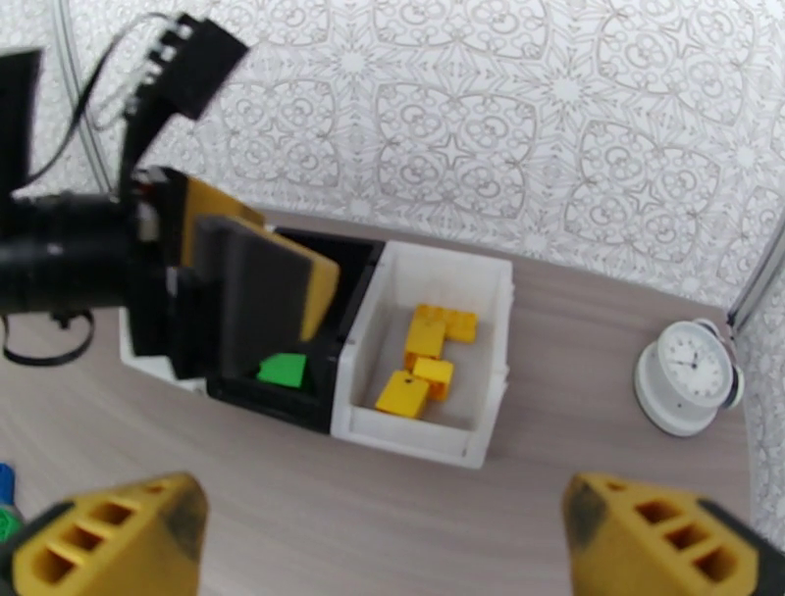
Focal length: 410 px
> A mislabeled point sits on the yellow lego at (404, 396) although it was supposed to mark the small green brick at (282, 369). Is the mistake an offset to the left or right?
Right.
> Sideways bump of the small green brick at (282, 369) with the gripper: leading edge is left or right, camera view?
Left.
